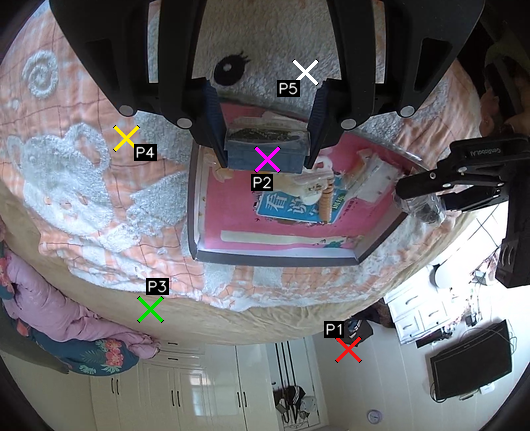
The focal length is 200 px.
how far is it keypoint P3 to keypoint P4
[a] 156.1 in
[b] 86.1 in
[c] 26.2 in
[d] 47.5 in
[c]
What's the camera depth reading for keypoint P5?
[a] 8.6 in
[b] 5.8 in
[b]
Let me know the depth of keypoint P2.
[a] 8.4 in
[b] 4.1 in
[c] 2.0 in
[b]
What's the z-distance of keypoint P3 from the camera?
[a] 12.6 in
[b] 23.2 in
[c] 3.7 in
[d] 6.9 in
[b]
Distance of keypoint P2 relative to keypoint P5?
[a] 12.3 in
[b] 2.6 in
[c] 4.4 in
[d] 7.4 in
[c]
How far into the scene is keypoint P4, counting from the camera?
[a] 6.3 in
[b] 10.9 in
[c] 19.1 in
[a]
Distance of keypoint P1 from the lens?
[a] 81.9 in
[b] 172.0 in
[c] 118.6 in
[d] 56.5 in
[a]
